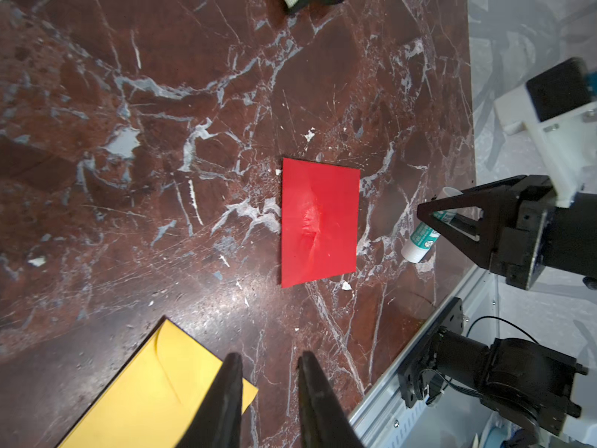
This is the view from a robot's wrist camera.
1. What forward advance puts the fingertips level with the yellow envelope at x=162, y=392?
Roughly 45 mm.
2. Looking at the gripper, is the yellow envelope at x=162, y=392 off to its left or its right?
Hmm, left.
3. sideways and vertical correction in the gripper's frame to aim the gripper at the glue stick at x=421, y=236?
Move the gripper 171 mm to the right and 54 mm down.
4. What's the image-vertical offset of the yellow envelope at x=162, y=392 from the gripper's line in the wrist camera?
About 91 mm down.
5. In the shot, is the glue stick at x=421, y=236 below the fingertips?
No.
